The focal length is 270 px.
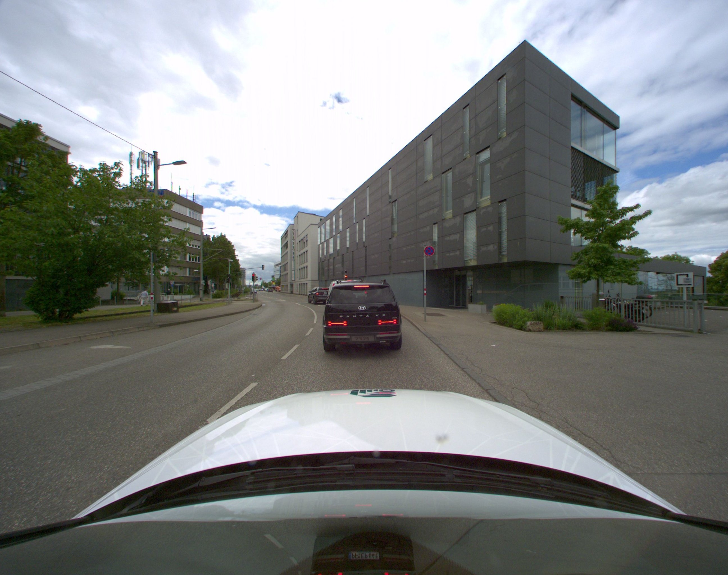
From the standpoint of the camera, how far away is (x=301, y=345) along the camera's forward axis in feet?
24.0

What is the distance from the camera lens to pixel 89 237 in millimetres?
11274

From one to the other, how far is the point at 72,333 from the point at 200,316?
6244 mm

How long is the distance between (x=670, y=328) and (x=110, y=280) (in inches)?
897

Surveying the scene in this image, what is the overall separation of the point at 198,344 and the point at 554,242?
16.4 m

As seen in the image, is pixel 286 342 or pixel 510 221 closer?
pixel 286 342

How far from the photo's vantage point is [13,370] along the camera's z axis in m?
5.43

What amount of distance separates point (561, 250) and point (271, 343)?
15.1 m

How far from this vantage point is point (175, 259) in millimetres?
14309

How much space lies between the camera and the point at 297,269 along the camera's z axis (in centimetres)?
7040

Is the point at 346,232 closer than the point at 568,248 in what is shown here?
No

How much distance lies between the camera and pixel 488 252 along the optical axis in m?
14.9

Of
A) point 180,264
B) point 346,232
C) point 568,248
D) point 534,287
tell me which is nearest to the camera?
point 180,264

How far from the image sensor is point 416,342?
7.42 metres

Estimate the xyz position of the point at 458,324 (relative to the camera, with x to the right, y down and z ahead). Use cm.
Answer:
(337, 144, 1024)

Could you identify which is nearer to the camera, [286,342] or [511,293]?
[286,342]

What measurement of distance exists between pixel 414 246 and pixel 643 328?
1390 cm

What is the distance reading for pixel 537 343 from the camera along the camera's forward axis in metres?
6.87

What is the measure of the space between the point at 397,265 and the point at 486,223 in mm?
9763

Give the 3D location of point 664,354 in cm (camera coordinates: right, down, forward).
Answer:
(641, 147, 591)

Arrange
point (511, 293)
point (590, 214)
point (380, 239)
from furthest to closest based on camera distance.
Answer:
1. point (380, 239)
2. point (511, 293)
3. point (590, 214)

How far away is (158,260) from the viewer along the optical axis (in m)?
13.2

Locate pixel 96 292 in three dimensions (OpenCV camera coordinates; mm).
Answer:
(-11695, 275, 11682)
